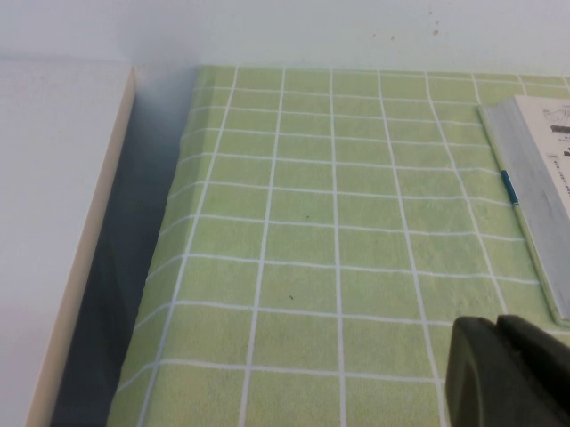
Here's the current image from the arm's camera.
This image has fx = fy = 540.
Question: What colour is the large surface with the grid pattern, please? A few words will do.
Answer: Light green

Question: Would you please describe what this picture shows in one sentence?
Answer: A light green surface with a white grid pattern lies beside a pale panel on the left, with a pale flat object bearing dark printing on the right and part of a dark gripper in the lower right corner.

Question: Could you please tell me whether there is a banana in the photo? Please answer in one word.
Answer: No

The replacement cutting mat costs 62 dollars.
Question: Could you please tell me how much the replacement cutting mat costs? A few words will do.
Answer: 62 dollars

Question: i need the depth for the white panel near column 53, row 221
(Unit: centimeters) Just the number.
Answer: 37.8

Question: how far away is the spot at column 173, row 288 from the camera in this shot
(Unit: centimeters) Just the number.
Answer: 32.9

